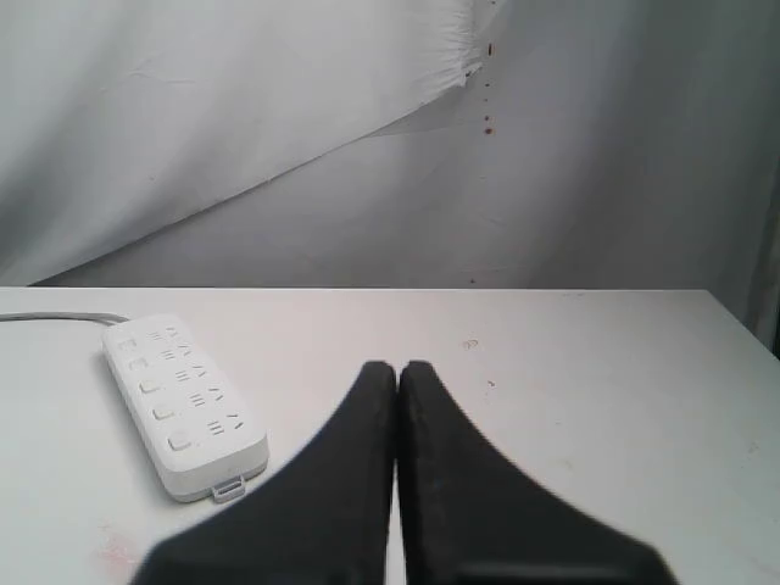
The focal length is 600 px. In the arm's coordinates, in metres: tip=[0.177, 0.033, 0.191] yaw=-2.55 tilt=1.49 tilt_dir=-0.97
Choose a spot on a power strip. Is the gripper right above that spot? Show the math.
Power strip: at (184, 408)
Spot straight below the gripper: below the picture
Gap right in the picture ≈ -0.158 m
Gap up in the picture ≈ 0.270 m
Picture right, in the arm's axes = (cos(yaw), sin(yaw)) = (cos(-2.55), sin(-2.55)) = (-0.830, -0.558)
Picture up, in the arm's axes = (-sin(yaw), cos(yaw)) = (0.558, -0.830)
Move = gap right * picture right + gap up * picture up = -0.158 * (-0.830, -0.558) + 0.270 * (0.558, -0.830) = (0.282, -0.136) m
Goal = tip + move = (0.177, 0.033) + (0.282, -0.136) = (0.459, -0.103) m
Length of the move = sqrt(0.282^2 + (-0.136)^2) = 0.313 m
Lined up (within 0.02 m)? 0.313 >= 0.02, so no
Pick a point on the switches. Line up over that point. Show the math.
Switches: at (152, 388)
Spot straight below the gripper: below the picture
Gap right in the picture ≈ -0.192 m
Gap up in the picture ≈ 0.300 m
Picture right, in the arm's axes = (cos(yaw), sin(yaw)) = (cos(-2.55), sin(-2.55)) = (-0.830, -0.558)
Picture up, in the arm's axes = (-sin(yaw), cos(yaw)) = (0.558, -0.830)
Move = gap right * picture right + gap up * picture up = -0.192 * (-0.830, -0.558) + 0.300 * (0.558, -0.830) = (0.327, -0.142) m
Goal = tip + move = (0.177, 0.033) + (0.327, -0.142) = (0.504, -0.109) m
Length of the move = sqrt(0.327^2 + (-0.142)^2) = 0.357 m
Lined up already (within 0.02 m)? 0.357 >= 0.02, so no
